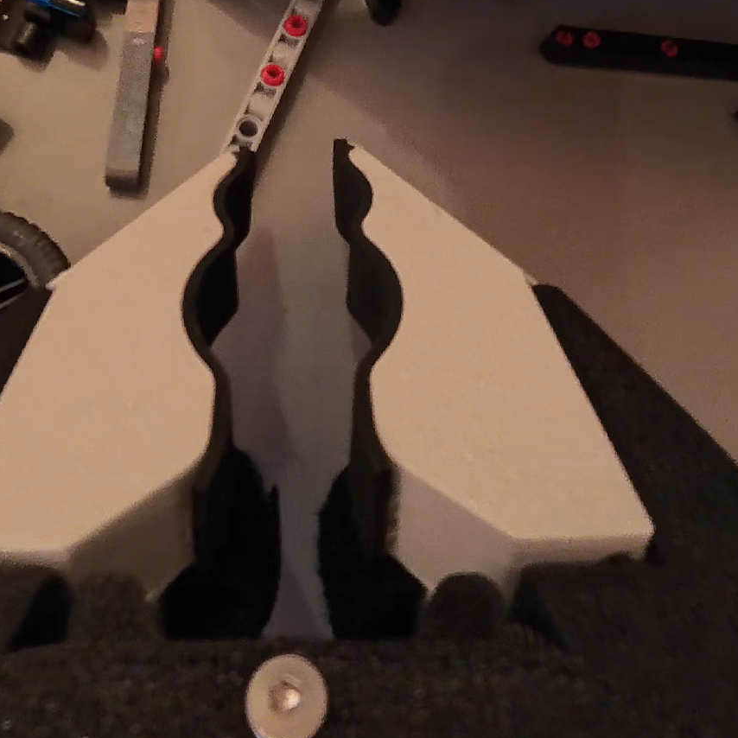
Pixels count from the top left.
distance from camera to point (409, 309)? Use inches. Estimated at 3.7 inches.
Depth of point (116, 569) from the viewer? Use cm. It's 6.8 centimetres away.
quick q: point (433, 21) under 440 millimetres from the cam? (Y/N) Y
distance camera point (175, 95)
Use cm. About 16.5 centimetres from the camera.
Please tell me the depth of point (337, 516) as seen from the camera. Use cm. Point (337, 516) sits about 16.7 centimetres away.
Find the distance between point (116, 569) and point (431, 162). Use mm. Best guess: 141 millimetres.
